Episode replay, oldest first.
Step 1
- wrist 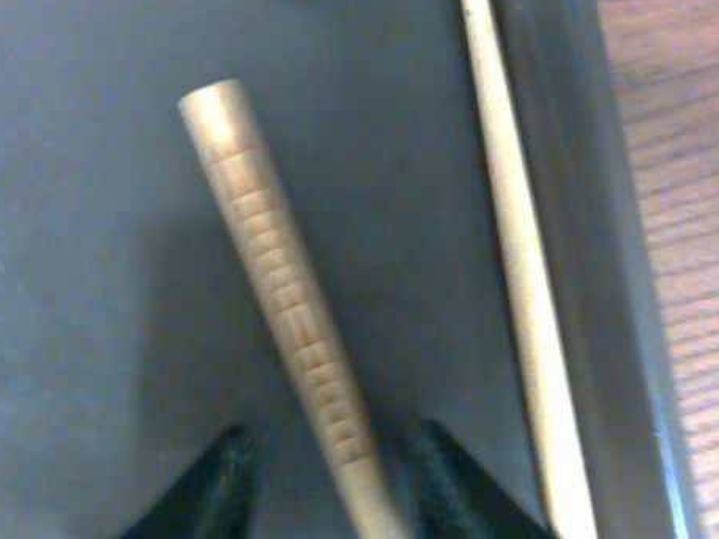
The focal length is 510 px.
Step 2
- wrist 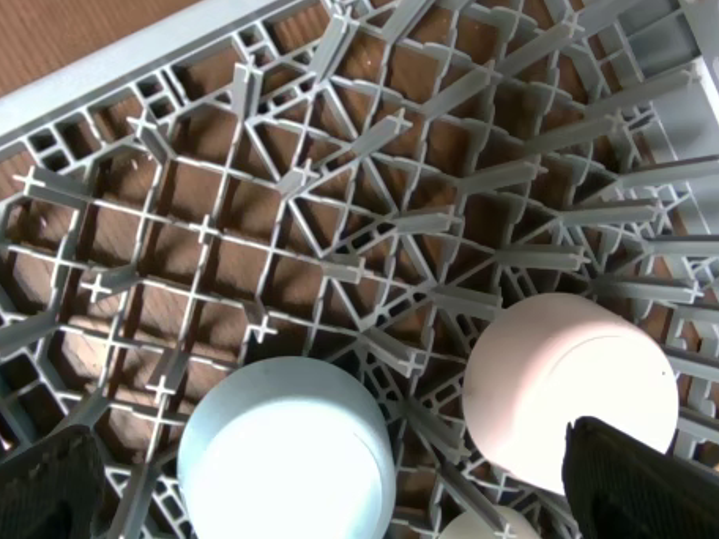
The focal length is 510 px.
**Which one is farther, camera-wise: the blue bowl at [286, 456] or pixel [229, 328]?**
pixel [229, 328]

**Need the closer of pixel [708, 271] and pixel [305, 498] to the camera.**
pixel [305, 498]

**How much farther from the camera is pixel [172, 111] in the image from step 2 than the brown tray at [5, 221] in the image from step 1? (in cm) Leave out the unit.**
21.5

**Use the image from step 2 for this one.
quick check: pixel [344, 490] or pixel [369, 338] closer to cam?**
pixel [344, 490]

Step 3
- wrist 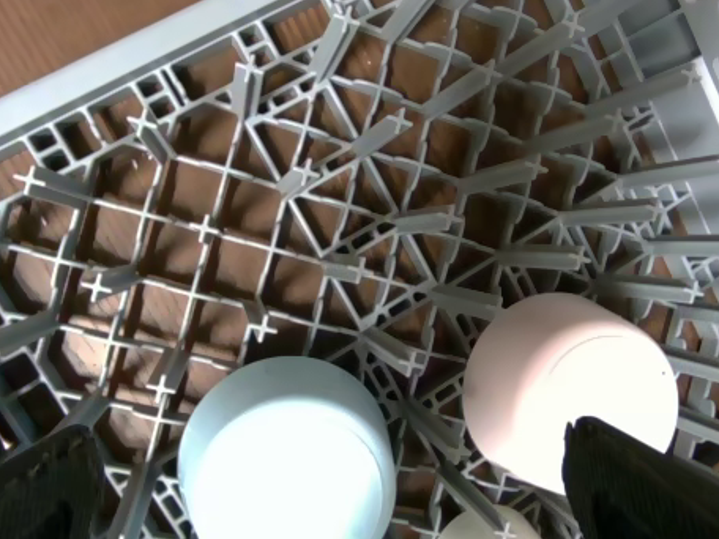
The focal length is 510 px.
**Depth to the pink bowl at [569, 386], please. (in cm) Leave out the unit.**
28.5

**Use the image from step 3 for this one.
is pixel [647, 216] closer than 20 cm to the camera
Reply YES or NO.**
NO.

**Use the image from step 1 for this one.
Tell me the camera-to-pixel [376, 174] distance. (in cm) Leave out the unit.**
10.2

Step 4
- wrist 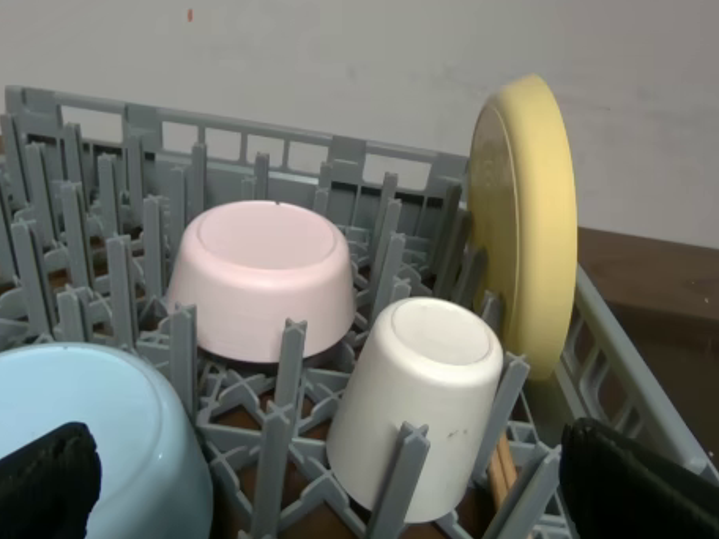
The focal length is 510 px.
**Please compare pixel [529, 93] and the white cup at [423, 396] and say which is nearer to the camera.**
white cup at [423, 396]

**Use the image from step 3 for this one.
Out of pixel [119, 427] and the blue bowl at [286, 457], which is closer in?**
blue bowl at [286, 457]

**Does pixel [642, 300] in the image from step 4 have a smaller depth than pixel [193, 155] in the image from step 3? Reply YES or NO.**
NO.

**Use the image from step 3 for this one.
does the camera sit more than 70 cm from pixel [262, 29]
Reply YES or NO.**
NO.

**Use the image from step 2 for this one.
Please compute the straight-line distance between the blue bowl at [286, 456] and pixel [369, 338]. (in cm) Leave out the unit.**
10.2

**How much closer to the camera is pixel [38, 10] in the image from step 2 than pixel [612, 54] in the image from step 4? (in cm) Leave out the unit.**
26.7

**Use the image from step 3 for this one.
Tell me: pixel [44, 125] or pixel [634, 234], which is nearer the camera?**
pixel [44, 125]

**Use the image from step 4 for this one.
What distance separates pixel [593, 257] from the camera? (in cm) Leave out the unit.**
58.8

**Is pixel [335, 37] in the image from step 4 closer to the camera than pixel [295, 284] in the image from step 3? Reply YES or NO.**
NO.

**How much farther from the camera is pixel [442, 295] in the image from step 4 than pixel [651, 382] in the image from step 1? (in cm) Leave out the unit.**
32.3

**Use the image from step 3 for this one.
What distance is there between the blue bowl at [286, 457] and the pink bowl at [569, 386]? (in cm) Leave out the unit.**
15.7

